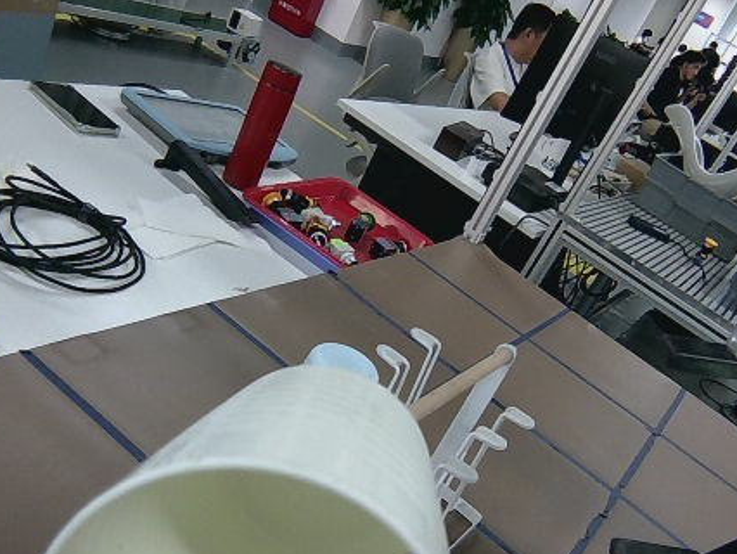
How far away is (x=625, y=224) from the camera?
2.22 meters

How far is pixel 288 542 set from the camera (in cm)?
20.9

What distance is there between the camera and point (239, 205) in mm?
1301

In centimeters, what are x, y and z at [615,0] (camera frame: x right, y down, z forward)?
(39.6, -44.2, 129.8)

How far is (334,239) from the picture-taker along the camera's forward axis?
1.36m

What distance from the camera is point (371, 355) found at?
3.194ft

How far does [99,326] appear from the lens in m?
0.92

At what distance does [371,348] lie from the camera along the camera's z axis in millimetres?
987

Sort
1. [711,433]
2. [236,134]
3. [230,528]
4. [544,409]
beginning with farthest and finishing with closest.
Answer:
[236,134]
[711,433]
[544,409]
[230,528]

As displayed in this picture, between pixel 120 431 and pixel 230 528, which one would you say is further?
pixel 120 431

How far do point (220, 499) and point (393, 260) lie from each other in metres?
1.07

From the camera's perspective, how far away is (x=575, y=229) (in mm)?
1992

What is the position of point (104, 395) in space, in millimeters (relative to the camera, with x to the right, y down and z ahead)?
(-232, 104, 710)

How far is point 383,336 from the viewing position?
1.03 meters

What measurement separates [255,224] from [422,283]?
291 millimetres

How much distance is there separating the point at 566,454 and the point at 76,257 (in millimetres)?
650

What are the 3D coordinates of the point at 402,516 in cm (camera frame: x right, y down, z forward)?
(0.6, 4.1, 13.5)

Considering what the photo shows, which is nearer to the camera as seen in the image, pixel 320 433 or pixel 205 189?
pixel 320 433

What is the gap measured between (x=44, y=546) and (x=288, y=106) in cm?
95.8

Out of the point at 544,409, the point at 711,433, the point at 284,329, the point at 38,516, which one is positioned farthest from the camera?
the point at 711,433

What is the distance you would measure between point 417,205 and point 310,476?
84.49 inches

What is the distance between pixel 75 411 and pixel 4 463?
0.09 metres

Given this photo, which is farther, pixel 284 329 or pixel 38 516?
pixel 284 329
